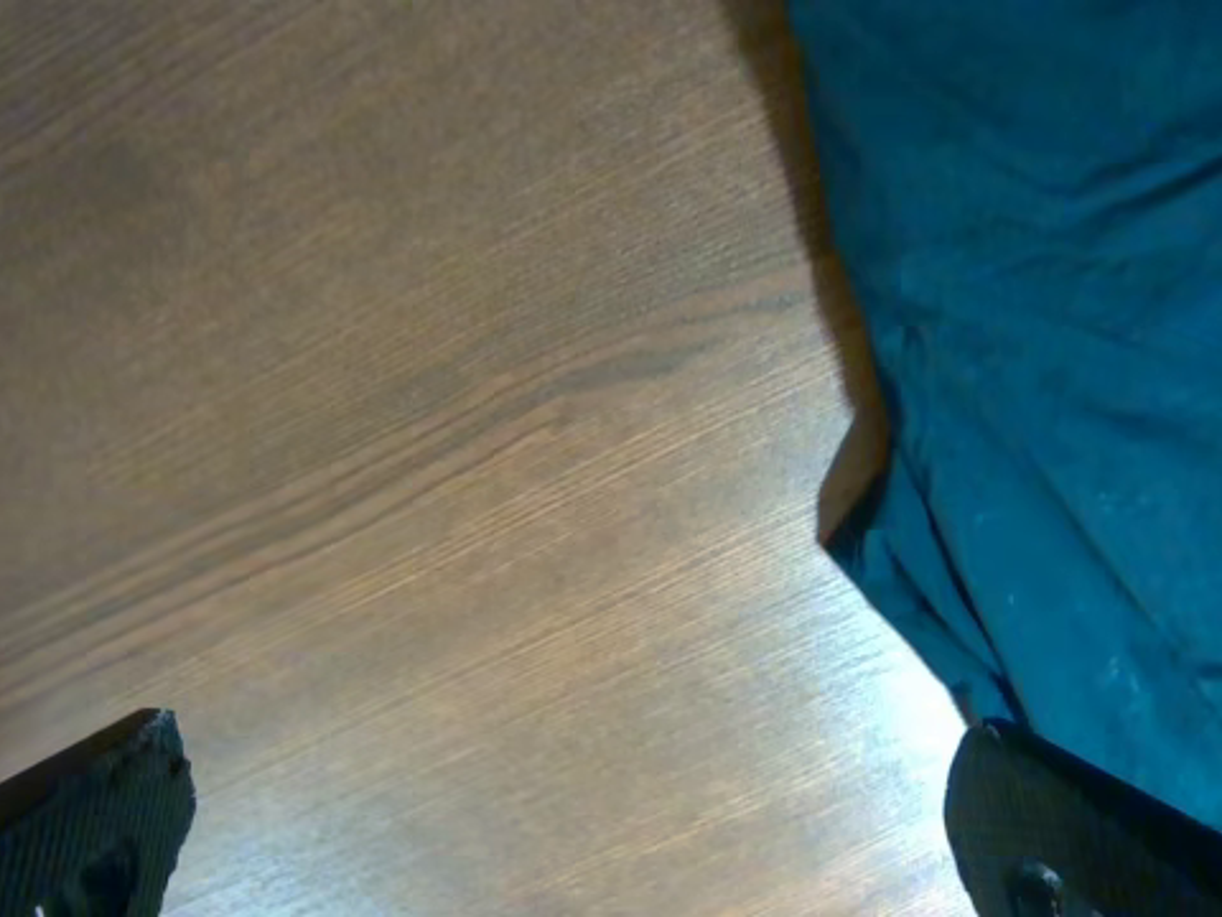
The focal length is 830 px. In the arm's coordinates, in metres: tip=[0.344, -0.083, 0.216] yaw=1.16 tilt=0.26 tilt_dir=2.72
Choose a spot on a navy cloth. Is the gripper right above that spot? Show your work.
Navy cloth: pixel (1103, 161)
Where the gripper would land: (569, 446)
Gap right in the picture: about 0.171 m
Gap up in the picture: about 0.101 m
Picture right, in the arm's axes = (cos(yaw), sin(yaw)) = (cos(1.16), sin(1.16)) = (0.399, 0.917)
Picture up, in the arm's axes = (-sin(yaw), cos(yaw)) = (-0.917, 0.399)
Move = gap right * picture right + gap up * picture up = 0.171 * (0.399, 0.917) + 0.101 * (-0.917, 0.399) = (-0.024, 0.197) m
Goal = tip + move = (0.344, -0.083) + (-0.024, 0.197) = (0.320, 0.114) m
Distance to move = sqrt((-0.024)^2 + 0.197^2) = 0.198 m
Lined up (within 0.02 m)? 0.198 >= 0.02, so no
